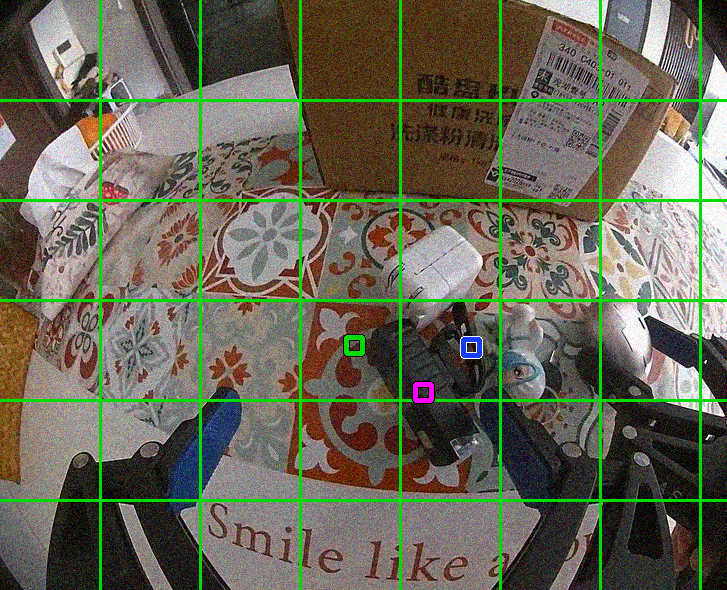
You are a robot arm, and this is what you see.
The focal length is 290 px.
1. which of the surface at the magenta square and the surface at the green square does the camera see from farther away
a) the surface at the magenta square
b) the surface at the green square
b
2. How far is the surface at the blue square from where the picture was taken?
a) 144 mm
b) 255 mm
a
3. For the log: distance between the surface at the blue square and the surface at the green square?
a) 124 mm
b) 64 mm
b
